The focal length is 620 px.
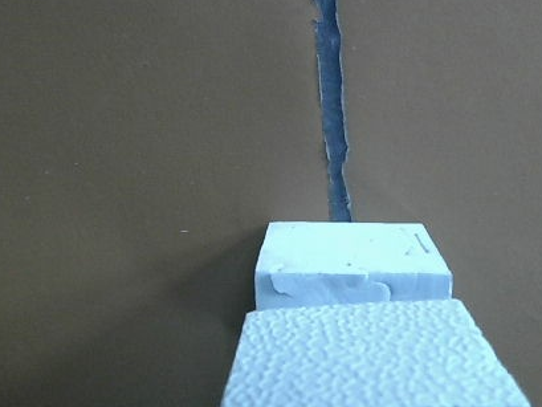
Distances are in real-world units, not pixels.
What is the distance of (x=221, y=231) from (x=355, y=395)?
5.66 inches

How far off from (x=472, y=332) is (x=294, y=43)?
138mm

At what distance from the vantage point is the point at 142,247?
251 millimetres

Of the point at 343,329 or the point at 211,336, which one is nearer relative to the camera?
the point at 343,329

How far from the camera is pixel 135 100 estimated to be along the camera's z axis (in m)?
0.238

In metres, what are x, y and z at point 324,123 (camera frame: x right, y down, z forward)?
(0.020, -0.030, 0.234)

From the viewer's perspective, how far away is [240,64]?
23.2cm

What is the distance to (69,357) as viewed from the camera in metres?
0.264

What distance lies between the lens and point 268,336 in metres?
0.131

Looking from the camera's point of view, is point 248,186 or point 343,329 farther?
point 248,186

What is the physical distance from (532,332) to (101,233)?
0.178 metres

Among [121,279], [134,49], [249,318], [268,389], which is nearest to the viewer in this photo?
[268,389]

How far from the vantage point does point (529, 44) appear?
8.73 inches

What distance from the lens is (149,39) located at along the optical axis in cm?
23.3

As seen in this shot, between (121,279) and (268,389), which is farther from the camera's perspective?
(121,279)

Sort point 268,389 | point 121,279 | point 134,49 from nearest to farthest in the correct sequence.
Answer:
point 268,389 → point 134,49 → point 121,279

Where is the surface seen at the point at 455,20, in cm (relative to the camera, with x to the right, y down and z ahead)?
(6.8, -6.8, 22.2)

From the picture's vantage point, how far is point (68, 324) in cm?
26.1

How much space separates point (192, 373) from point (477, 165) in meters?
0.143

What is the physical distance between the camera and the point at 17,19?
235 mm

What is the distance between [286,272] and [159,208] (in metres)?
0.079

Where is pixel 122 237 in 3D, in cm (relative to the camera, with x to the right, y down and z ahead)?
(-5.8, 1.3, 25.1)
